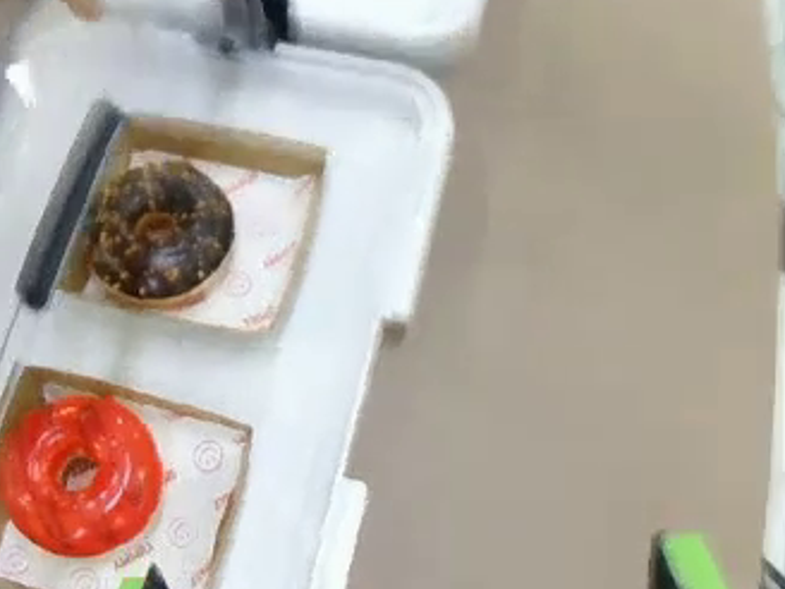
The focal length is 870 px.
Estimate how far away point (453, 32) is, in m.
0.58
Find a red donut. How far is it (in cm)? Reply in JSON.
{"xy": [77, 434], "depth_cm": 46.2}
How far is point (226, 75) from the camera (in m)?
0.57
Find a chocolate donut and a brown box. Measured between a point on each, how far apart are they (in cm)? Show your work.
Chocolate donut: pixel (161, 243), depth ≈ 51.1 cm
Brown box: pixel (230, 307), depth ≈ 51.9 cm
Difference across the image ≈ 5.6 cm
Depth difference = 51.9 - 51.1 = 0.8 cm
Straight-line distance = √(difference across the image² + depth difference²) = √(5.6² + 0.8²) = 5.7 cm
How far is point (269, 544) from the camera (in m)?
0.47
